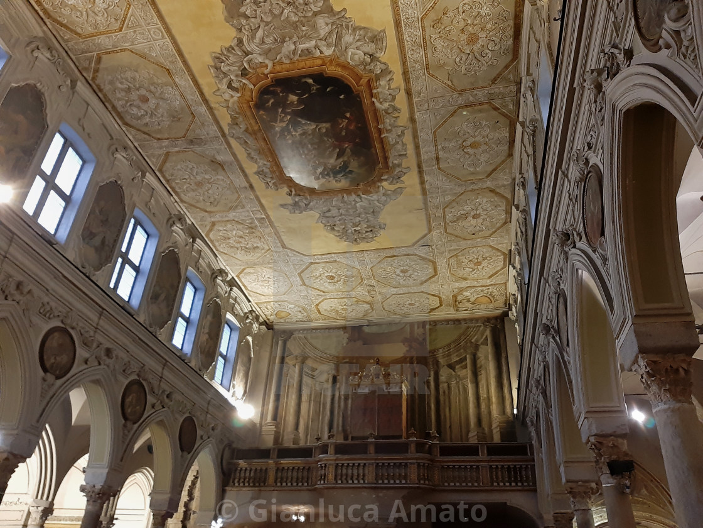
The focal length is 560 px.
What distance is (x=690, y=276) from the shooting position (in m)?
10.7

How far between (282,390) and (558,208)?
1326cm

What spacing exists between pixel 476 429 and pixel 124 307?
420 inches

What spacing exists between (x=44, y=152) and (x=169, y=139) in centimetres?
275

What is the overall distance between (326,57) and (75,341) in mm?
6770

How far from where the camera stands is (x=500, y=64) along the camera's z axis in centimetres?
982

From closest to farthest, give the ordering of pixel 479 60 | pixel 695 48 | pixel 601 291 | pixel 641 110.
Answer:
pixel 695 48, pixel 641 110, pixel 601 291, pixel 479 60

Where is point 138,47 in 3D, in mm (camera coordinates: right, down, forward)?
(-3731, -3786, 9891)

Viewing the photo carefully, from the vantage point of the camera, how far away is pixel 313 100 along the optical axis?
10695 millimetres

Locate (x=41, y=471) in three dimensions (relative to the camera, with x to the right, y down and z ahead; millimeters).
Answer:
(-7681, 5144, 14008)

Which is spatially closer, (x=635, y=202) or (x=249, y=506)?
(x=635, y=202)

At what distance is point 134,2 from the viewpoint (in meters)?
9.10

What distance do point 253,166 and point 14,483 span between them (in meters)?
10.5

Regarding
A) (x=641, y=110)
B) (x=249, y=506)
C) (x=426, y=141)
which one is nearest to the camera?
(x=641, y=110)

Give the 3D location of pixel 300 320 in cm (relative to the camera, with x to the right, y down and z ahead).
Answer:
(-175, 195, 1956)

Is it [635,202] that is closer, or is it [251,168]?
[635,202]

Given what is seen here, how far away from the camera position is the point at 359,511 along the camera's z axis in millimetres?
14680

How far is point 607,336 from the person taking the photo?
24.4 ft

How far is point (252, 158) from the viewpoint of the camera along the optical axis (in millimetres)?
12172

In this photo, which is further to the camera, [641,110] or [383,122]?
[383,122]

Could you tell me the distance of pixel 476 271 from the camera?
1633 cm

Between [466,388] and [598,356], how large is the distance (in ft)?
35.9

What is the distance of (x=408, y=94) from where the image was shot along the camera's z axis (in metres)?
10.5
